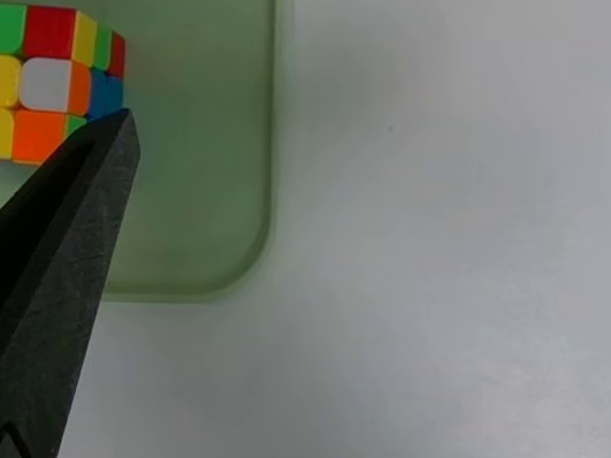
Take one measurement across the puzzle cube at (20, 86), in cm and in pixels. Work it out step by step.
Physical size ~ 5.5 cm
Edges: (13, 161), (29, 5)
Apparent size = sqrt((29 - 13)**2 + (161 - 5)**2) = 157 px
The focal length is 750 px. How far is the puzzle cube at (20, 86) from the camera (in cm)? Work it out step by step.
Depth = focal length * physical size / apparent size = 750 * 5.5 / 157 = 26.3 cm
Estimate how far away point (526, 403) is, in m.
0.308
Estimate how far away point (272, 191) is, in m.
0.313
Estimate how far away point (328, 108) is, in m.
0.316
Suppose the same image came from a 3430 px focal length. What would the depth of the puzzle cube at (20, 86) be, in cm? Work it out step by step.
Depth = focal length * physical size / apparent size = 3430 * 5.5 / 157 = 120.2 cm
